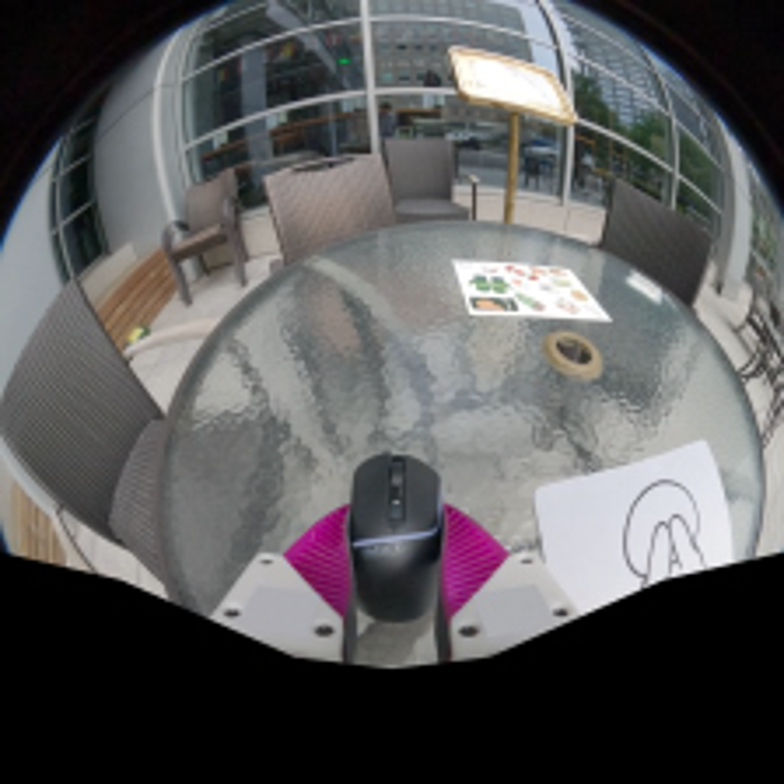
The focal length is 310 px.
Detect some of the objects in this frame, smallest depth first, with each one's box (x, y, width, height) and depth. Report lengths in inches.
1. tape roll: [542, 332, 60, 50]; 11.7 in
2. sticker sheet: [455, 259, 157, 63]; 15.5 in
3. brown wicker chair: [266, 154, 130, 108]; 38.9 in
4. brown wicker chair: [385, 140, 95, 84]; 73.7 in
5. brown wicker chair: [161, 168, 87, 136]; 77.1 in

